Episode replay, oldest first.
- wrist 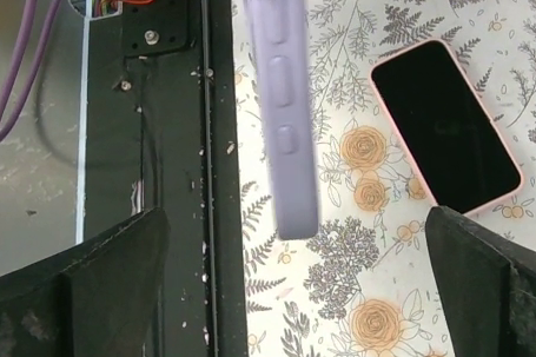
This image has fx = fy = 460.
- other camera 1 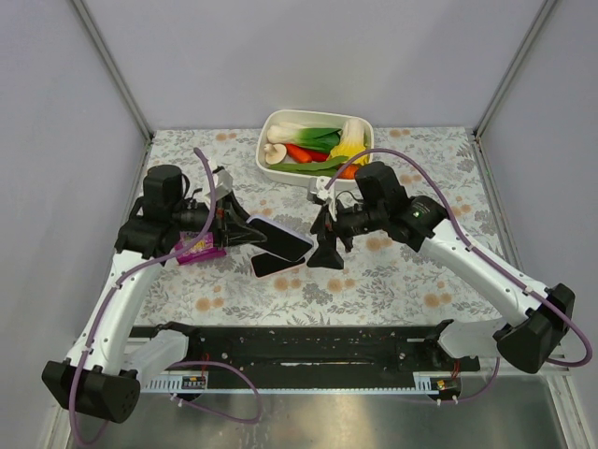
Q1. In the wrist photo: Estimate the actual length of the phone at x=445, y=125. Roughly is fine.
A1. 146 millimeters

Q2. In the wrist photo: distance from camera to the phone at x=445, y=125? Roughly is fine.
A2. 383 millimeters

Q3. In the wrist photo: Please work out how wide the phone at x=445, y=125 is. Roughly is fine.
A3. 70 millimeters

